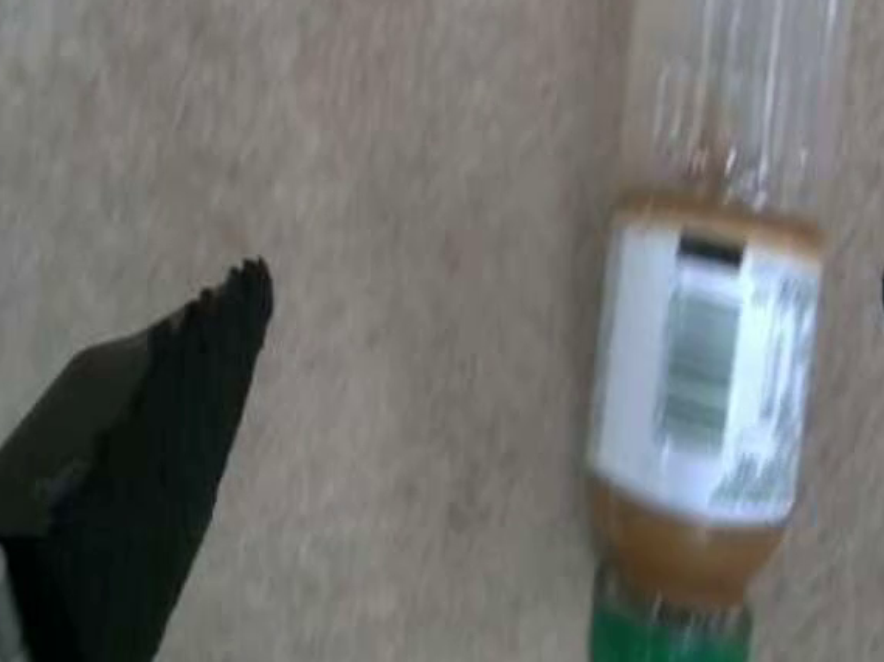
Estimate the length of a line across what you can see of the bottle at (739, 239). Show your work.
Physical size ≈ 4.7 cm
Opposite edges: (614, 226), (822, 249)
Size in the image = √((822 - 614)² + (249 - 226)²) = 209 px
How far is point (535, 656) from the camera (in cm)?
21.0
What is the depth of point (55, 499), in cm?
6.9
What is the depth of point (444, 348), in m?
0.208
